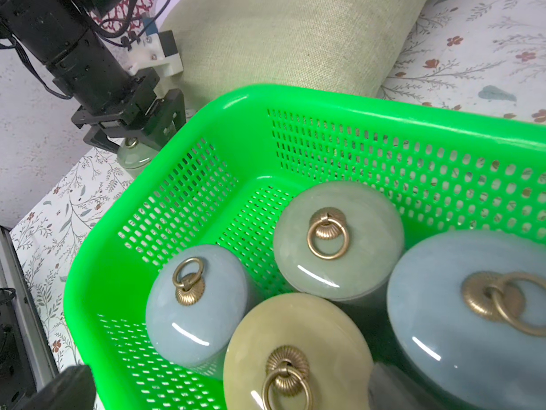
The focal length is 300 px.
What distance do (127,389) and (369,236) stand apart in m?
0.173

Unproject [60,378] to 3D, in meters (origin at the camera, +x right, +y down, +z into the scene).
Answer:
(-0.060, 0.046, 0.075)

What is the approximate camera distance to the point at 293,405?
0.141 metres

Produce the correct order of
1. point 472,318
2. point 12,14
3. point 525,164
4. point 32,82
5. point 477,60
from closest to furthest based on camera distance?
point 472,318 → point 525,164 → point 12,14 → point 477,60 → point 32,82

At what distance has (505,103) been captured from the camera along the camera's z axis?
1.068 ft

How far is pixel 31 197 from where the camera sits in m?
0.576

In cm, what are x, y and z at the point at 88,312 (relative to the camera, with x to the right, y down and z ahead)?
(-14.9, 8.1, 21.9)

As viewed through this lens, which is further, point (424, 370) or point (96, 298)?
point (96, 298)

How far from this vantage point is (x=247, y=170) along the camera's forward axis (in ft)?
1.166

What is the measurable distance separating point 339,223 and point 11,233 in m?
0.627

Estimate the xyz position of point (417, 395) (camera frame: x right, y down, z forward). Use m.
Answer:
(0.036, 0.046, 0.082)

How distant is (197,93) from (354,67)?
0.195 meters

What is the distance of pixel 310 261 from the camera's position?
0.610 ft

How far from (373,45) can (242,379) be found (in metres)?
0.299

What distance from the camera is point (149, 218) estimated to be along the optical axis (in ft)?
0.947

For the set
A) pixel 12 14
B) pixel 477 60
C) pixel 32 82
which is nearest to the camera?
pixel 12 14

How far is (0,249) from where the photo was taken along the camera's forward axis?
1.573 feet

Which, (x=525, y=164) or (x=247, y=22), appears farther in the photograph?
(x=247, y=22)

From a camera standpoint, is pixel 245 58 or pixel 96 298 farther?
pixel 245 58

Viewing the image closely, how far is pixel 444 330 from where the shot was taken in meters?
0.145

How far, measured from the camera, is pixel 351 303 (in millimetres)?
180

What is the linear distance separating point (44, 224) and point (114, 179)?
0.155 meters

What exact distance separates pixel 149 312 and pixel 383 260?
15.6cm
